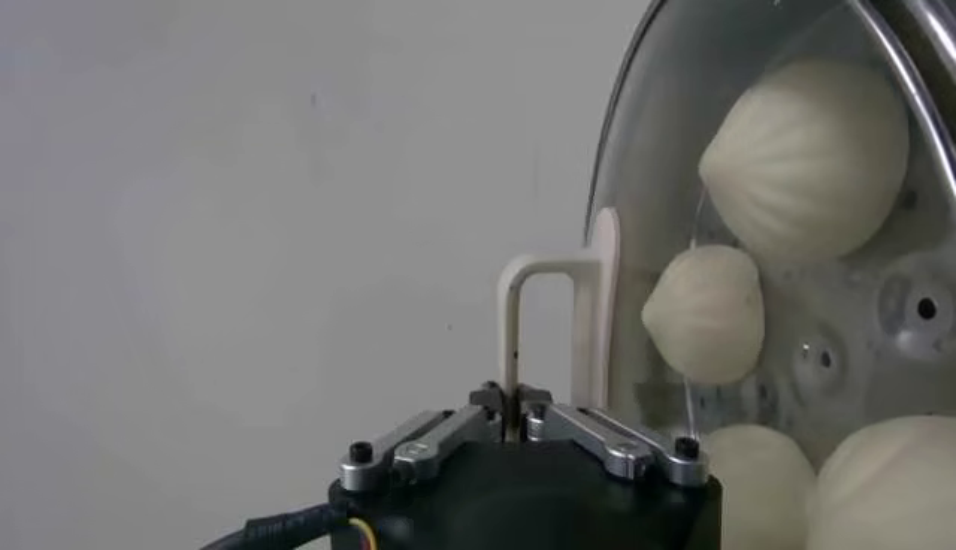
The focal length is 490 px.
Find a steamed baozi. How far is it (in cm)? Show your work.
Pixel: (702, 316)
Opposite edges: (702, 247), (702, 383)
Apparent span = 383 - 247 = 136 px
Actual span ≈ 7.3 cm
Depth = focal length * actual span / apparent span = 490 * 7.3 / 136 = 26.3 cm
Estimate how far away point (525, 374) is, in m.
0.53
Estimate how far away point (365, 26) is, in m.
0.45
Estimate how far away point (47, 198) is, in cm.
48.7
